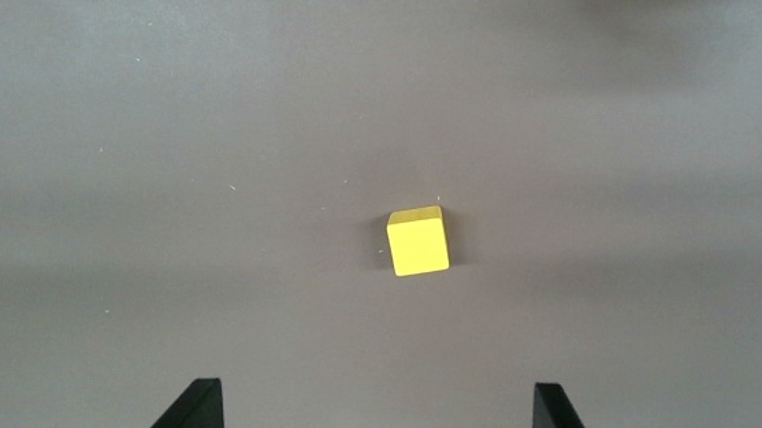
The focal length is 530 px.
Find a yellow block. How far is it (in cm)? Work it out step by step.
Pixel: (416, 231)
Endpoints: (390, 245), (444, 237)
Span in pixels = sqrt((444 - 390)^2 + (245 - 237)^2) = 55 px
True span ≈ 4.8 cm
Depth = focal length * true span / span in pixels = 530 * 4.8 / 55 = 46.3 cm
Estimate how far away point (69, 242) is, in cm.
53.2
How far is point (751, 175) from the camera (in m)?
0.506
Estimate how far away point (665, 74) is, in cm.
48.5
